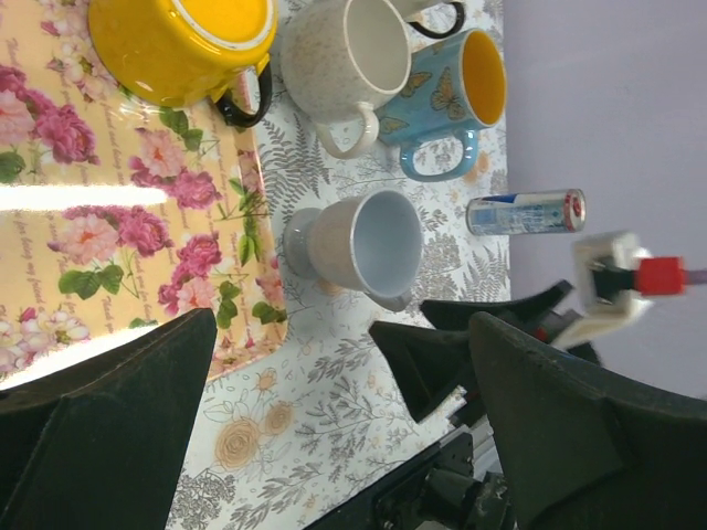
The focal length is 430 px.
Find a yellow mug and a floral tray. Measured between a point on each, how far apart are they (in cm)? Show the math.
Yellow mug: at (178, 52), depth ≈ 23.4 cm
Floral tray: at (136, 221), depth ≈ 28.8 cm
Gap across the image ≈ 9.9 cm
Depth gap = 28.8 - 23.4 = 5.4 cm
Distance = sqrt(gap across the image^2 + depth gap^2) = sqrt(9.9^2 + 5.4^2) = 11.3 cm
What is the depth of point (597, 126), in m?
0.601
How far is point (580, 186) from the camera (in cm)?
62.6
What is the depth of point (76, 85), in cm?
26.3
